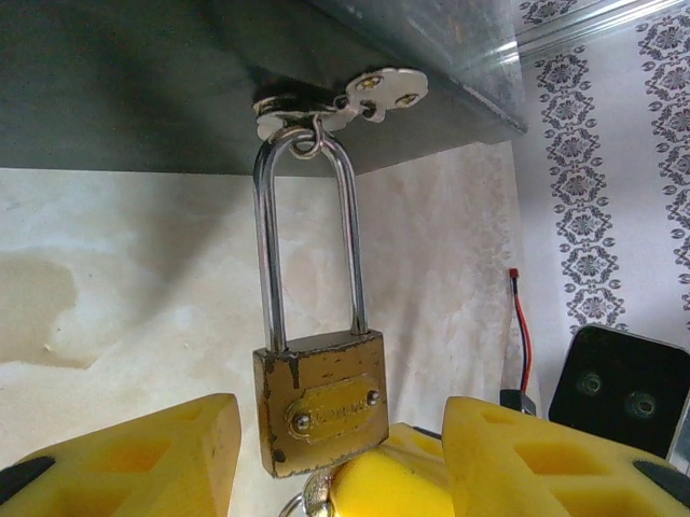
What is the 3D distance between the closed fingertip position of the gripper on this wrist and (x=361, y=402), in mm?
5

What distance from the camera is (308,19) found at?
62mm

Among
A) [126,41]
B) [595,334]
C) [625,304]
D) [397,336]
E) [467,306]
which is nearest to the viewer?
[126,41]

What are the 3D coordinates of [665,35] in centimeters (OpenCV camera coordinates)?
(45.2, -31.3, 57.9)

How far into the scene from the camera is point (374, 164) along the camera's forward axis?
192mm

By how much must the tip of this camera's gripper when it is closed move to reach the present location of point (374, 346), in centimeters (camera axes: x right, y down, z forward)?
(0.7, -1.5, 0.2)

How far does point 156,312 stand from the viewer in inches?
4.70

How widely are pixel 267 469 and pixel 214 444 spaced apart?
0.050ft

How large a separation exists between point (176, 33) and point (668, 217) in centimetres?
67.7

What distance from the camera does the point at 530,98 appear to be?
67.1 centimetres

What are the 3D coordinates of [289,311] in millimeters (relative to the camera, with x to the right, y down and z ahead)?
(-19, 19, 166)

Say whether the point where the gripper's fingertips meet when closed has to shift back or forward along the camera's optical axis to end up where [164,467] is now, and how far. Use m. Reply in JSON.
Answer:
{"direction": "back", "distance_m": 0.032}

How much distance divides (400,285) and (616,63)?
597mm

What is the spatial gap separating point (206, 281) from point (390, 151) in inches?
3.40

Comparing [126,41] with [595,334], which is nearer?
[126,41]

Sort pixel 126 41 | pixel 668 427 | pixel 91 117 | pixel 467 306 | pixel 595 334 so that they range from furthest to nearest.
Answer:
pixel 467 306
pixel 595 334
pixel 668 427
pixel 91 117
pixel 126 41

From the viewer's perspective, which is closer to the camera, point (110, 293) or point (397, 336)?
point (110, 293)

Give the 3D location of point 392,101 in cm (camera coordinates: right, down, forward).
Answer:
(1.2, -3.5, 9.4)

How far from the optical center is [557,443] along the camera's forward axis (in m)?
0.071

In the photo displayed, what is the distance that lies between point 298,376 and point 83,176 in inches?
2.97

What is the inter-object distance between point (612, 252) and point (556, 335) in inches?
5.48

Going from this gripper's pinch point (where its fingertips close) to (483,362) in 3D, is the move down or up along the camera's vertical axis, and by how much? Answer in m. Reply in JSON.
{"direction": "down", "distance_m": 0.052}

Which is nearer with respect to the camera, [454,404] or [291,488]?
[454,404]

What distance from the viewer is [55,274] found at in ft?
0.324

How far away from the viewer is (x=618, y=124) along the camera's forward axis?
1.966 ft

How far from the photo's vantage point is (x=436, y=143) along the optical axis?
16.5 centimetres

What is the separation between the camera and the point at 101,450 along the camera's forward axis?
0.068 meters
